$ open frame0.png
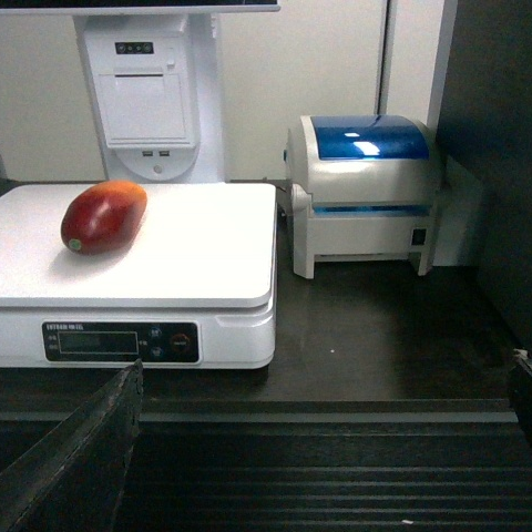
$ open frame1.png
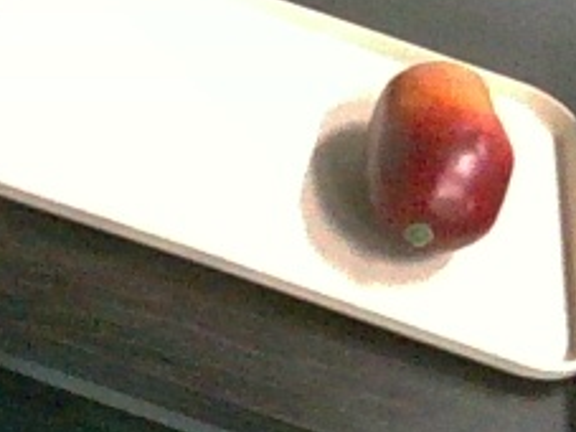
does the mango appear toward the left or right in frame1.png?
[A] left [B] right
[B]
